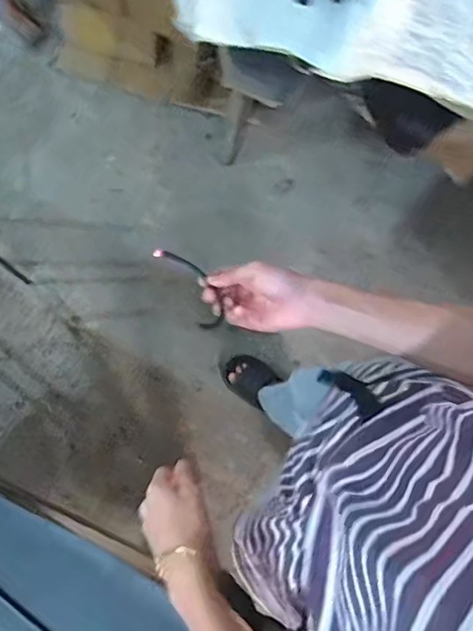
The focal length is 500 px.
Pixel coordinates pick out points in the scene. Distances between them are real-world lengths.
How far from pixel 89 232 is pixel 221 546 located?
3.278 feet

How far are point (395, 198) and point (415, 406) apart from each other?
1.344m

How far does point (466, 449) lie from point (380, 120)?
3.766 feet

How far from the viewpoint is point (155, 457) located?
4.653ft

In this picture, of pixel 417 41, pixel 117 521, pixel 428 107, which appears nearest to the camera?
pixel 417 41

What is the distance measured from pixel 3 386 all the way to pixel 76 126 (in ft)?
2.934

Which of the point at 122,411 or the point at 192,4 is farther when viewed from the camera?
the point at 122,411

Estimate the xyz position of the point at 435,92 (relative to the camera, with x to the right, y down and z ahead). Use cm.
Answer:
(39.4, -44.6, 101.8)

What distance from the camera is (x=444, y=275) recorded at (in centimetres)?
165.9

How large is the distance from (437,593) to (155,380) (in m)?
1.286

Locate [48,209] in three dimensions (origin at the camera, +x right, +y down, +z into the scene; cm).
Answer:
(-62.2, -35.1, 160.1)

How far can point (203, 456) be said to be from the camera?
4.718 feet

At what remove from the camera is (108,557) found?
24.63 inches

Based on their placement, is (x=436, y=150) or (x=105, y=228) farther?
(x=105, y=228)

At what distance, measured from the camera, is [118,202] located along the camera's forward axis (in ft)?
5.482

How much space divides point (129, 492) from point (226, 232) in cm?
81.6

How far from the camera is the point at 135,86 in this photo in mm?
1869

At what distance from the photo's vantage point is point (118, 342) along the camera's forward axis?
149.6cm

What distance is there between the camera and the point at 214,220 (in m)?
1.588

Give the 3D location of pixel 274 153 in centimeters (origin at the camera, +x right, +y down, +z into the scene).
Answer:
(13.1, -56.5, 174.6)

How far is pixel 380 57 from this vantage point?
0.964 m

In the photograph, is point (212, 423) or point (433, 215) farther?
point (433, 215)

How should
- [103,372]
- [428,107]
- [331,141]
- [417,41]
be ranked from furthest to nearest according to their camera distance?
[331,141] → [103,372] → [428,107] → [417,41]
